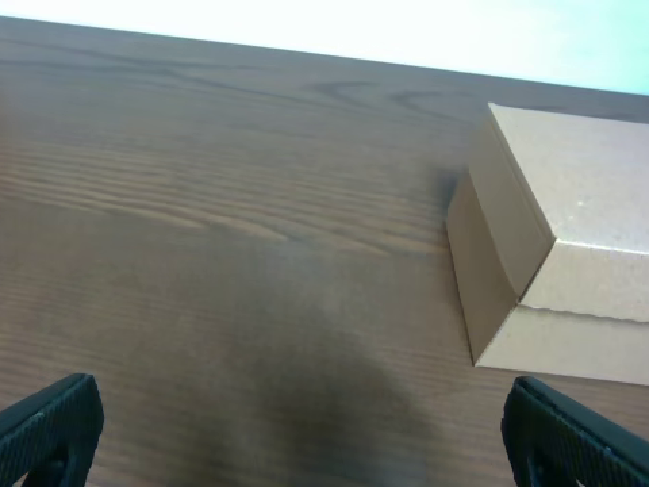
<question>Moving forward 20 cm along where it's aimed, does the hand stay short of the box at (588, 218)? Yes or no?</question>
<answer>No.</answer>
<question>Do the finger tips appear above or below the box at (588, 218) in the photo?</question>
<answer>Below.</answer>
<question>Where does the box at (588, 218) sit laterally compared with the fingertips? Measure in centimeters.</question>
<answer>13.1 cm right.</answer>
